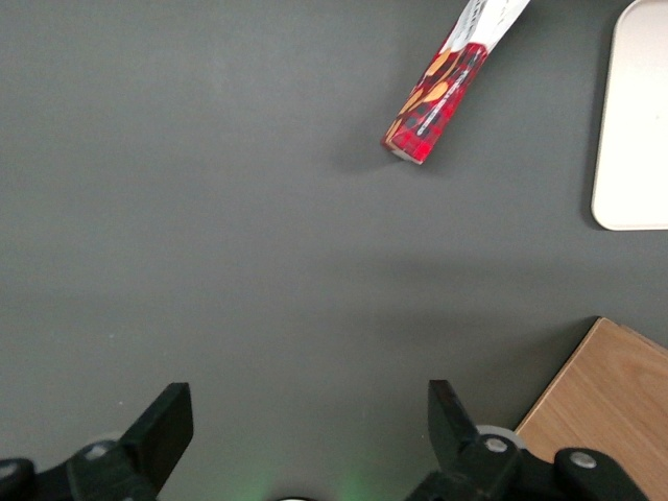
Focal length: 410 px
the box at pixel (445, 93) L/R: right
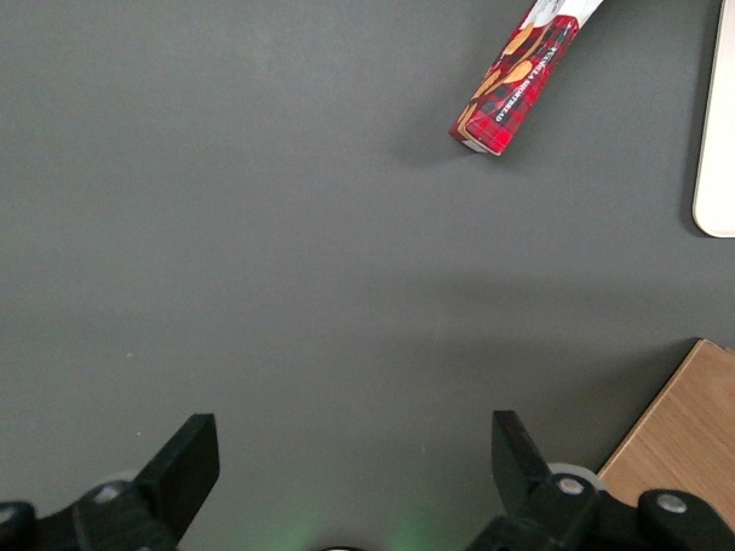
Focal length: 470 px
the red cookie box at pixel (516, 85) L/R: right
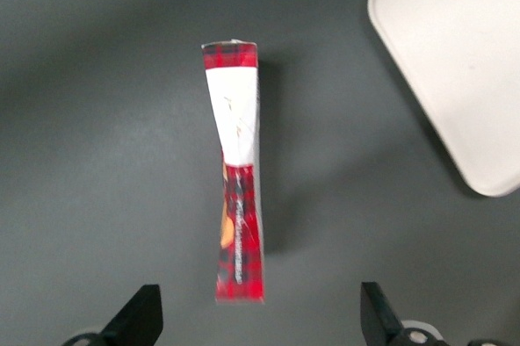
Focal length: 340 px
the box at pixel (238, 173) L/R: left
